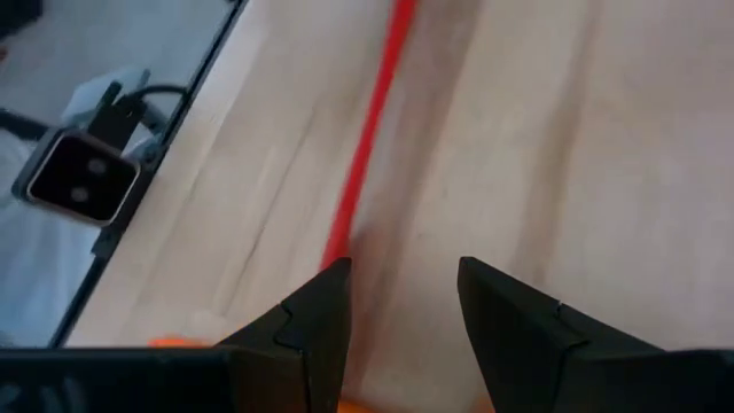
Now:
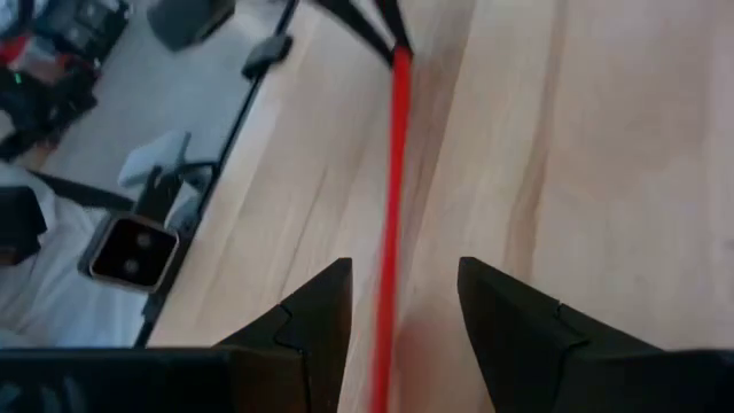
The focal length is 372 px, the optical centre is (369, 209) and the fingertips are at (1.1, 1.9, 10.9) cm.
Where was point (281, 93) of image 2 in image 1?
[267, 19]
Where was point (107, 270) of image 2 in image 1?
[49, 195]
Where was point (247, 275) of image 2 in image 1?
[218, 216]
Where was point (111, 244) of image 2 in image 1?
[55, 166]
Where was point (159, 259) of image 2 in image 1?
[116, 191]
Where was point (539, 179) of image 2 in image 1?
[571, 125]
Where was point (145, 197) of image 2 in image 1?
[99, 115]
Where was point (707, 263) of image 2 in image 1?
out of view
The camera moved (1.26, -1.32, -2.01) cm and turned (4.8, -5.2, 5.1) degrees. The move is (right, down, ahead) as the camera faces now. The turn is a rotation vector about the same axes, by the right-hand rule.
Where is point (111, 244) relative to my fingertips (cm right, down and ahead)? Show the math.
Same point in image 1: (55, 166)
Lens distortion: small, but the parallax is too slight for a reliable depth
Depth by eye ≈ 23.0 cm
Right of the camera ≈ -16.1 cm
Down from the camera ≈ 2.2 cm
From the fingertips = (right, down, depth) - fingertips = (-16.1, 2.2, 23.0) - (1.1, 1.9, 10.9) = (-17.2, 0.3, 12.1) cm
Is that point where the fingertips would close? no
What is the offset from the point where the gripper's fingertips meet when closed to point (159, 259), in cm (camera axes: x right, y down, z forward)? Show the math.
Same point in image 1: (116, 191)
Lens distortion: small
Without the rotation = (116, 191) rotated by (-4.8, 5.2, -5.1) degrees = (163, 242)
Shift in y = 242 - 259 = -17 px
Pixels from centre = 242 - 209 = 33 px
Depth = (focal length * move down - pixels from centre * move ahead) / shift = (372 * (-1.32) - 33 * (-2.01)) / (-17) = (-491.04 - (-66.33)) / (-17) = -424.71 / (-17) = 25.0 cm
Right of the camera = (x - centre x) * depth / focal length = (159 - 369) * 25.0 / 372 = -14.1 cm
Down from the camera = (y - centre y) * depth / focal length = (259 - 209) * 25.0 / 372 = 3.4 cm
From the fingertips = (right, down, depth) - fingertips = (-14.1, 3.4, 25.0) - (1.1, 1.9, 10.9) = (-15.2, 1.5, 14.1) cm
Is that point where the fingertips would close? no
